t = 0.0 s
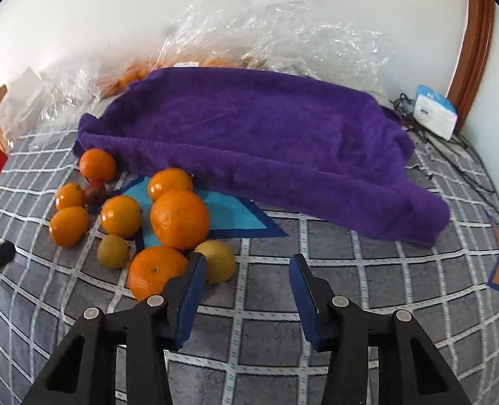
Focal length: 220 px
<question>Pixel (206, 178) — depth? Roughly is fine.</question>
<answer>0.18 meters</answer>
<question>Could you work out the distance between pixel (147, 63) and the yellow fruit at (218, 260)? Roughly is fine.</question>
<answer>0.43 meters</answer>
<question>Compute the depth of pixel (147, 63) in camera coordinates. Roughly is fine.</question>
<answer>0.35 meters</answer>
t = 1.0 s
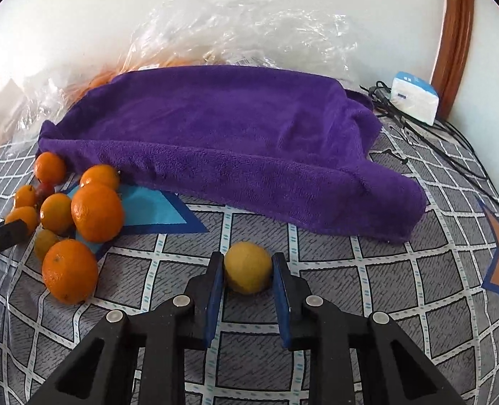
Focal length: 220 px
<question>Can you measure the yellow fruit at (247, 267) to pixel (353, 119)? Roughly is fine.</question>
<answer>0.15 meters</answer>
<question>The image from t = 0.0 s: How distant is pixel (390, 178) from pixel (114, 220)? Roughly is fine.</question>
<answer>0.23 meters</answer>
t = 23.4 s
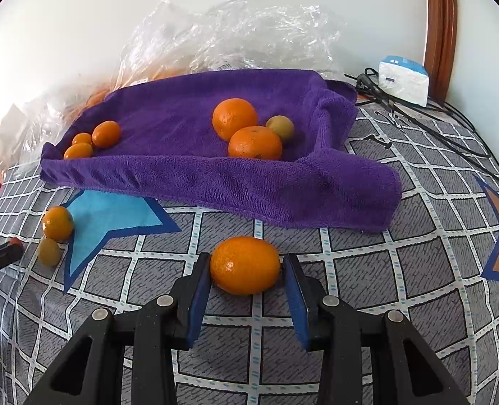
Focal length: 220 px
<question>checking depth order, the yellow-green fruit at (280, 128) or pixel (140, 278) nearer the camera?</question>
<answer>Pixel (140, 278)</answer>
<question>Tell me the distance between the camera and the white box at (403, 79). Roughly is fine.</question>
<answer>0.24 meters</answer>
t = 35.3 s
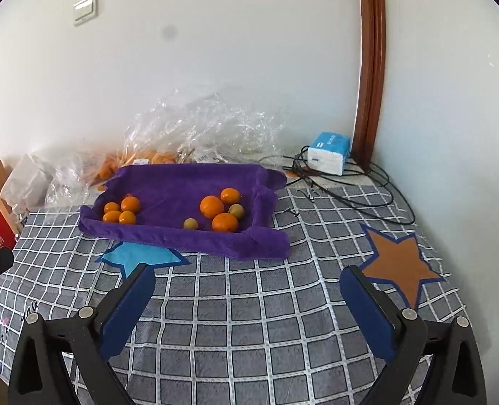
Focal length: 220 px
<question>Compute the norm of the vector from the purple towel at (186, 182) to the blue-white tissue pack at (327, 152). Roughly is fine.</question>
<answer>0.33 meters</answer>
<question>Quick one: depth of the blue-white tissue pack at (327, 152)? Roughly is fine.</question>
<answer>0.48 meters</answer>
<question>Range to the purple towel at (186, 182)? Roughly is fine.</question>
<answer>0.48 meters</answer>
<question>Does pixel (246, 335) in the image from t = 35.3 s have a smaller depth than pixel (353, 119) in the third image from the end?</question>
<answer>No</answer>
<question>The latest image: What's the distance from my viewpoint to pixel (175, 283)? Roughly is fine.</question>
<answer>0.29 meters</answer>
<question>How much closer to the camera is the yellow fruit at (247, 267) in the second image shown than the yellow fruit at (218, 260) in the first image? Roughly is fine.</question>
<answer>0.03 meters</answer>
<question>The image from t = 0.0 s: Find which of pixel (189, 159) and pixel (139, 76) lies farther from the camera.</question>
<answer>Pixel (139, 76)</answer>
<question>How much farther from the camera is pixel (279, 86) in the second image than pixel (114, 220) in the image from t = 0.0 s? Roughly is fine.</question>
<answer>0.12 meters</answer>
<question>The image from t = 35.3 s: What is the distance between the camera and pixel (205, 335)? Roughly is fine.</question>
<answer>0.23 meters</answer>
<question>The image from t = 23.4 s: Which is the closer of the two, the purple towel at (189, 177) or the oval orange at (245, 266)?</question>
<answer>The oval orange</answer>
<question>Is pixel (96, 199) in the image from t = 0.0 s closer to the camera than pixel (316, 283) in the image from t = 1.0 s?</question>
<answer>No</answer>
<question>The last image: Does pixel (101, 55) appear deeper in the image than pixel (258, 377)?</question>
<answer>Yes</answer>
